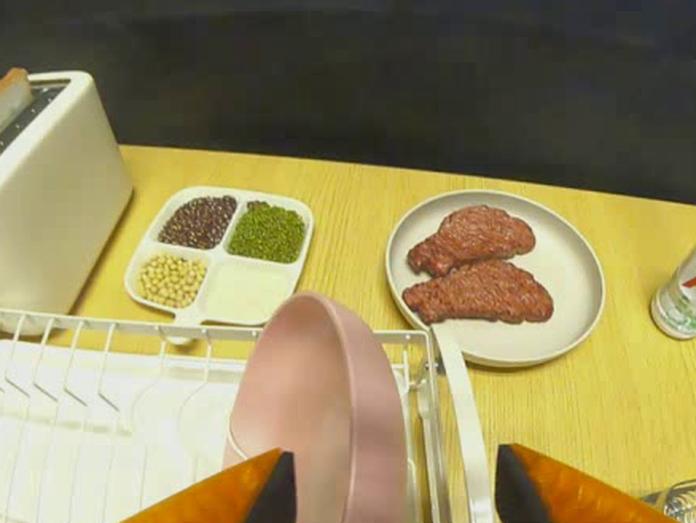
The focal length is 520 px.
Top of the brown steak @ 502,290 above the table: 2.5cm
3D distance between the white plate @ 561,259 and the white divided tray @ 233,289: 31.8cm
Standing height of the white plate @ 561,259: 2.8cm
